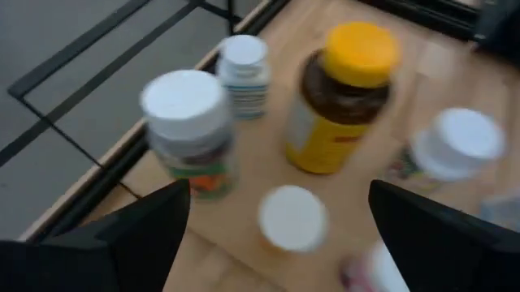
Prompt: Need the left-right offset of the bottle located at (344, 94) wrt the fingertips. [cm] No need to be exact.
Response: Right by 5 centimeters

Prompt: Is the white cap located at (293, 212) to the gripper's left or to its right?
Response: Right

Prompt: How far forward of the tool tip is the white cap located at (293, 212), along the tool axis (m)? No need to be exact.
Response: 0.06 meters

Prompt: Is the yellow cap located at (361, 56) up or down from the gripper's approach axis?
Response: Up

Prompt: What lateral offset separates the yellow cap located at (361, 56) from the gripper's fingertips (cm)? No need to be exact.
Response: Right by 5 centimeters

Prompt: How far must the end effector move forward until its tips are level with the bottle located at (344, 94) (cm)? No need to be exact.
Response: 8 centimeters

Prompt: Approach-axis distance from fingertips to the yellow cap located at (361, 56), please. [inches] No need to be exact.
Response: 3 inches

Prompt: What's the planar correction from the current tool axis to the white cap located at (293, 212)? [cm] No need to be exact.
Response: Right by 1 centimeter; down by 5 centimeters

